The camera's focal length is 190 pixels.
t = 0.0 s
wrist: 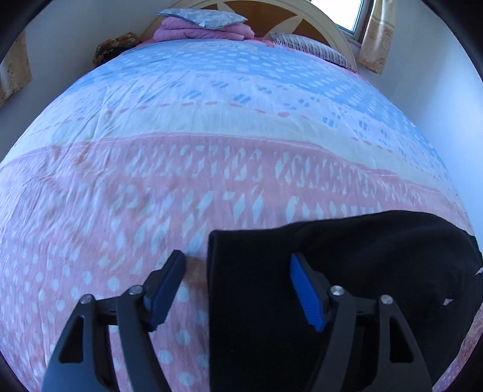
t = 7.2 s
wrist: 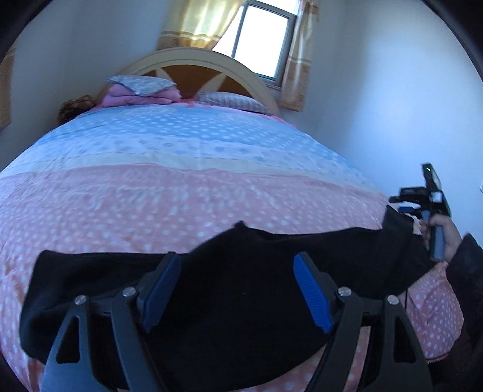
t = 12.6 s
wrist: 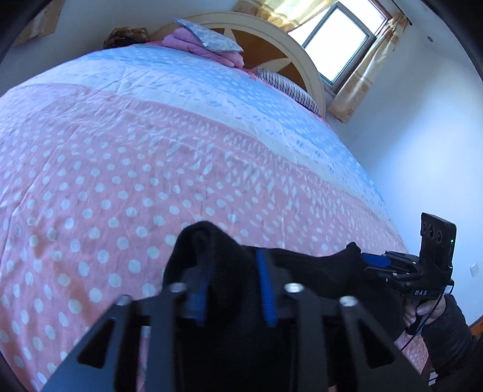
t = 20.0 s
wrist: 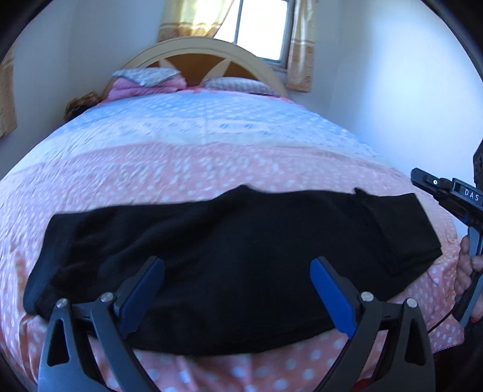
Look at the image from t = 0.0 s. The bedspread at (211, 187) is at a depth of 14.8 cm.
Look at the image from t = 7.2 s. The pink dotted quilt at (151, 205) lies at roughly 26.3 cm from the camera.
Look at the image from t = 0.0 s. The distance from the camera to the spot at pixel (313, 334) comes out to 8.5 cm.
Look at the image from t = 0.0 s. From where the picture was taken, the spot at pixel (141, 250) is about 11.3 cm away.
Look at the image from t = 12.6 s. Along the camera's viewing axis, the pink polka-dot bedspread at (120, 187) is 14.3 cm out.
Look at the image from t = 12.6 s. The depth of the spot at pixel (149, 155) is 18.6 cm.
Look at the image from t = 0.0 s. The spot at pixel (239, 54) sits 45.8 cm from the camera.
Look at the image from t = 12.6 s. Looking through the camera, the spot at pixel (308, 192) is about 30.6 cm away.
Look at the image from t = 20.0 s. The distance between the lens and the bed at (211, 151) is 34.6 cm.
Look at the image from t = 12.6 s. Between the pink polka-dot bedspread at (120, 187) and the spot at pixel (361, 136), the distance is 246.3 cm.
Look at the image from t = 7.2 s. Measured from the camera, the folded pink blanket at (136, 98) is 96.0 cm away.
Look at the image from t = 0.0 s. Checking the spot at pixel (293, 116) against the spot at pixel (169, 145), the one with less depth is the spot at pixel (169, 145).
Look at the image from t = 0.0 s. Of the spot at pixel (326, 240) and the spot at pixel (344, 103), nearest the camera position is the spot at pixel (326, 240).
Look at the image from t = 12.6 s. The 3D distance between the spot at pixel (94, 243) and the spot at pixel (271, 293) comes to 12.2 cm.
